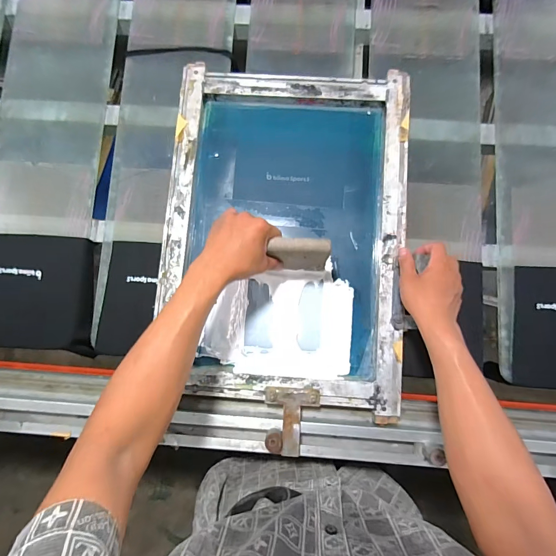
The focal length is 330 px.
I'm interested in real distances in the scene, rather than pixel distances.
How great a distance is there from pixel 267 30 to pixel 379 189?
0.356 m

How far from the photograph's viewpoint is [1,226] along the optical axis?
0.568 m

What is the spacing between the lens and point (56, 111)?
1.948 ft

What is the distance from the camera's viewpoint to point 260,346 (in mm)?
533

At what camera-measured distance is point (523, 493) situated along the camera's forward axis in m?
0.299

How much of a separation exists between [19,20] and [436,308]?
0.885 meters

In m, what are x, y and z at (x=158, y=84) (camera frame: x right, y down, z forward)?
(-0.219, -0.352, 0.596)

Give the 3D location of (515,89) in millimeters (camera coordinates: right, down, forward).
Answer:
(407, -324, 560)

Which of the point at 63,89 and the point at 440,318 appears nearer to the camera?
the point at 440,318

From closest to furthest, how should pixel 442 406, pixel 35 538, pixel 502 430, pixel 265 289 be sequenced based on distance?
pixel 35 538 → pixel 502 430 → pixel 442 406 → pixel 265 289

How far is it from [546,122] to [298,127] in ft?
1.397

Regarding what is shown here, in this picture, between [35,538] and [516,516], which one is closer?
[35,538]

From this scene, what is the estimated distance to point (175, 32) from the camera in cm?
59.7

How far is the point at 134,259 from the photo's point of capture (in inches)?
22.29

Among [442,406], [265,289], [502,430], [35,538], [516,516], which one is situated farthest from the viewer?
[265,289]

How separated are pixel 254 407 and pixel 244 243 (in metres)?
0.275

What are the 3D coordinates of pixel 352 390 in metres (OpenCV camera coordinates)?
(0.114, 0.172, 0.498)

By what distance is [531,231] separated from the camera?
1.768ft

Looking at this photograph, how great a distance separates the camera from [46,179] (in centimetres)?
58.1

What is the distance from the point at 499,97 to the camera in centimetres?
56.6

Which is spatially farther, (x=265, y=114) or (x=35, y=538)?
(x=265, y=114)

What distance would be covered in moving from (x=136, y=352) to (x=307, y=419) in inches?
11.73

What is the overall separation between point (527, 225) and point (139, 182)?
662 mm
